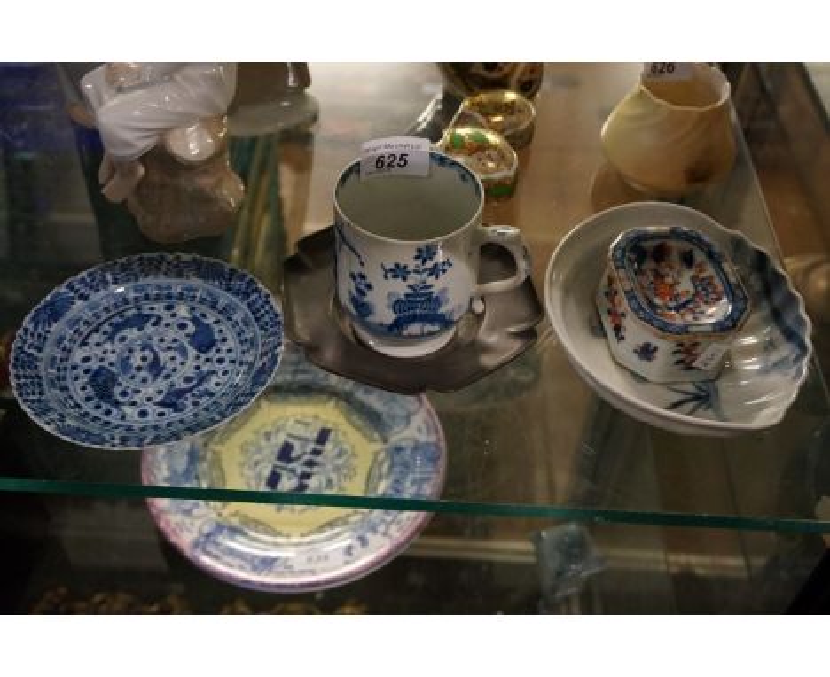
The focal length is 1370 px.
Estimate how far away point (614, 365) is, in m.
0.62
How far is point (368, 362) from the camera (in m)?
0.62
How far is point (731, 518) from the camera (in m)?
0.59
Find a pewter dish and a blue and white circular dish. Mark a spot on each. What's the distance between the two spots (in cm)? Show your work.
Pewter dish: pixel (408, 373), depth ~ 61.7 cm
Blue and white circular dish: pixel (302, 459), depth ~ 67.3 cm
Offset in the image plane ~ 6.8 cm
Depth offset = 67.3 - 61.7 = 5.6 cm
Distance = sqrt(offset in the image plane**2 + depth offset**2) = sqrt(6.8**2 + 5.6**2) = 8.8 cm
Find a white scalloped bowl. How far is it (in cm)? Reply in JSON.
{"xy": [751, 351], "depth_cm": 62.6}
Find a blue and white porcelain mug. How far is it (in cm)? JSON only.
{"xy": [414, 254], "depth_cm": 57.3}
